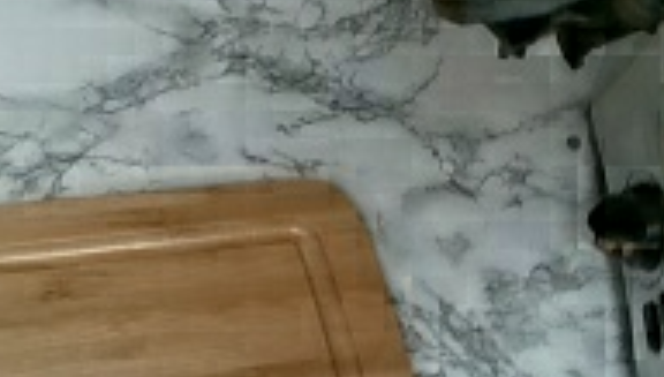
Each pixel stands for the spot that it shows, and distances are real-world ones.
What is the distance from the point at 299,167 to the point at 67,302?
3.87 inches

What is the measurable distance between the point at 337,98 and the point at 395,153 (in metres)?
0.031

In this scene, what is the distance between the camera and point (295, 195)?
0.378 m

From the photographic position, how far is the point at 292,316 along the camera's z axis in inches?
14.27

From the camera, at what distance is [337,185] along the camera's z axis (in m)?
0.380

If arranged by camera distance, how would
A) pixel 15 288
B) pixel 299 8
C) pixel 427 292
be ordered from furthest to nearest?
pixel 299 8 > pixel 427 292 > pixel 15 288

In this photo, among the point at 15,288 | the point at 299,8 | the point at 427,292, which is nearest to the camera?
the point at 15,288

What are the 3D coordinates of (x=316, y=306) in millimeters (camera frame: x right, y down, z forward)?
(-5, 40, 364)

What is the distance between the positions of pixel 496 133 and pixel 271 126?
8.6 cm

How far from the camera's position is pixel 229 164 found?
39.7 cm

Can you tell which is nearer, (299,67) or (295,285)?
(295,285)

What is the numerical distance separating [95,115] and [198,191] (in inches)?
2.17

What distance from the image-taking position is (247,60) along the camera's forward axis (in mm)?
411

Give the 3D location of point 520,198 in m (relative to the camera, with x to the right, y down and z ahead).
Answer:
(0.071, 0.004, 0.402)

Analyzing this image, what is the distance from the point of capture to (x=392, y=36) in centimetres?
42.0

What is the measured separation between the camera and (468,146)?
0.408 m

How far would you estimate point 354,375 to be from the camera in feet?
1.174

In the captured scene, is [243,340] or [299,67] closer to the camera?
[243,340]

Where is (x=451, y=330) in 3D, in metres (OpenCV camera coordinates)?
(0.043, 0.051, 0.384)

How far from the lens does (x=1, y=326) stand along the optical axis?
353 millimetres

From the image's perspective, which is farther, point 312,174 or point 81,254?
point 312,174

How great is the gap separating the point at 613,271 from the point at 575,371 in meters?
0.041

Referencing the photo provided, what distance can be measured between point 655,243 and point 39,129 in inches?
8.71
